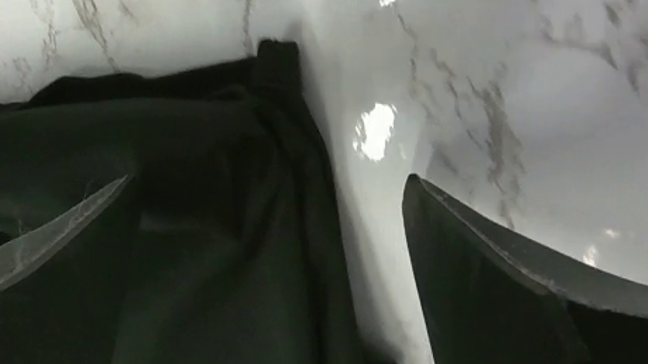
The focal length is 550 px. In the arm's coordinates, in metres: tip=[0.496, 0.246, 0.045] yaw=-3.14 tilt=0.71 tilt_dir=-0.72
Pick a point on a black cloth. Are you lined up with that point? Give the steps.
Black cloth: pixel (241, 354)
Going straight down, the gripper lands at: (312, 157)
Offset right in the picture: about -0.017 m
Offset up in the picture: about -0.077 m
Picture right, in the arm's axes = (cos(yaw), sin(yaw)) = (cos(-3.14), sin(-3.14)) = (-1.000, -0.002)
Picture up, in the arm's axes = (-sin(yaw), cos(yaw)) = (0.002, -1.000)
Move = offset right * picture right + offset up * picture up = -0.017 * (-1.000, -0.002) + (-0.077) * (0.002, -1.000) = (0.017, 0.077) m
Goal = tip + move = (0.496, 0.246) + (0.017, 0.077) = (0.513, 0.323) m
Distance to move = sqrt(0.017^2 + 0.077^2) = 0.079 m
Lined up (within 0.02 m)? 0.079 >= 0.02, so no
